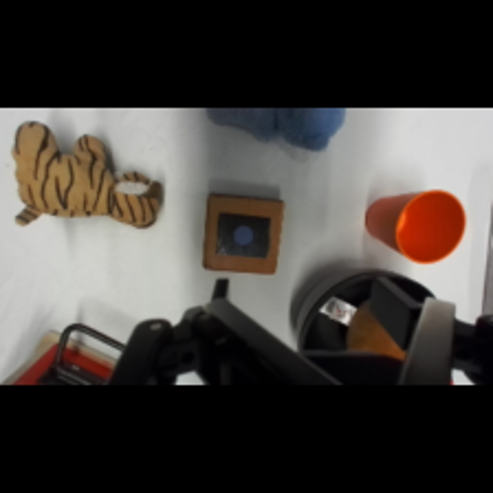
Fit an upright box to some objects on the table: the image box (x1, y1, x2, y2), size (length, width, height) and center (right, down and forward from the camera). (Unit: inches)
1. tiger plush toy: [13, 123, 163, 229], [4.8, 3.5, 2.8], [-6.1, -2.7, 11.2] in
2. orange cup: [365, 191, 467, 264], [3.1, 3.0, 3.2], [7.7, -1.1, 12.9] in

